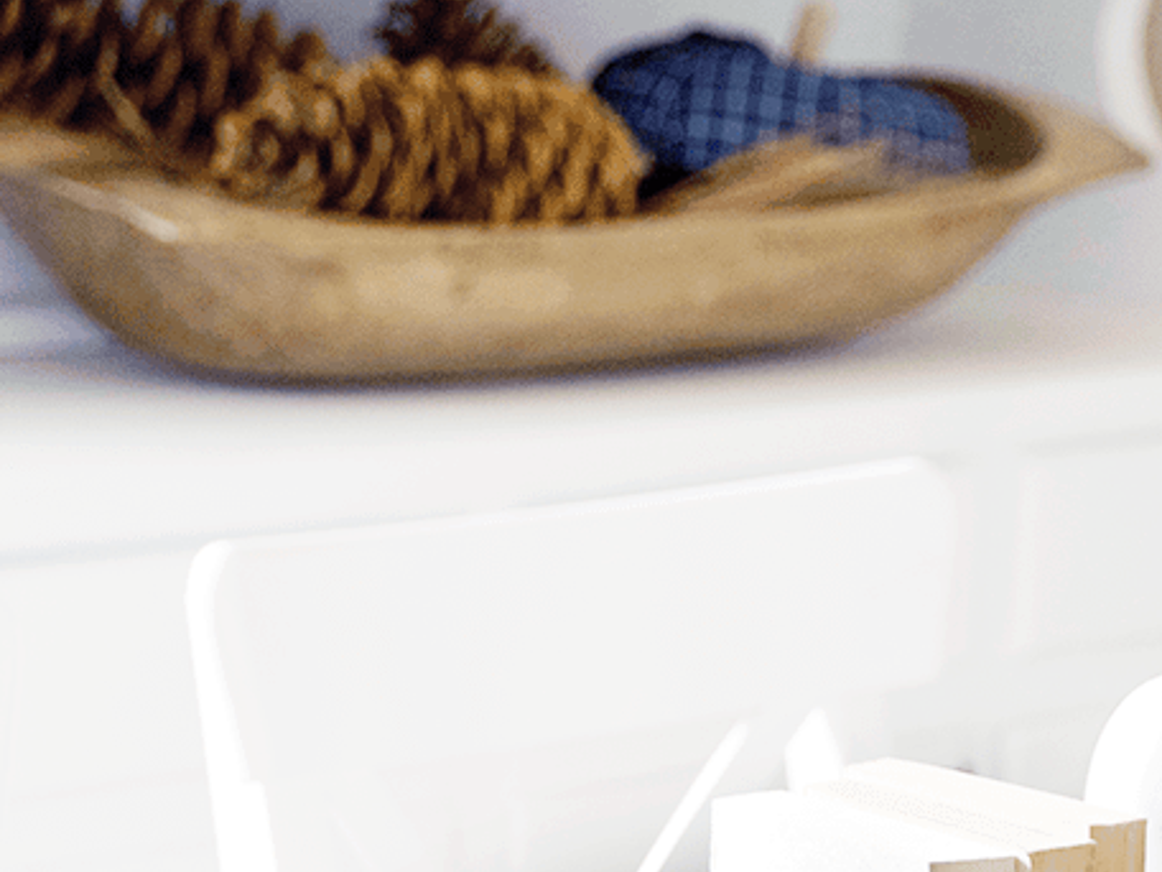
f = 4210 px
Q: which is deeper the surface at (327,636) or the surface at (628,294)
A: surface at (628,294)
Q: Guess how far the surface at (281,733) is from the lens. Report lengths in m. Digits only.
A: 2.15
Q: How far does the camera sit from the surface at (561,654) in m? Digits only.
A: 2.28
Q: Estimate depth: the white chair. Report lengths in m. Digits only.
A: 2.27
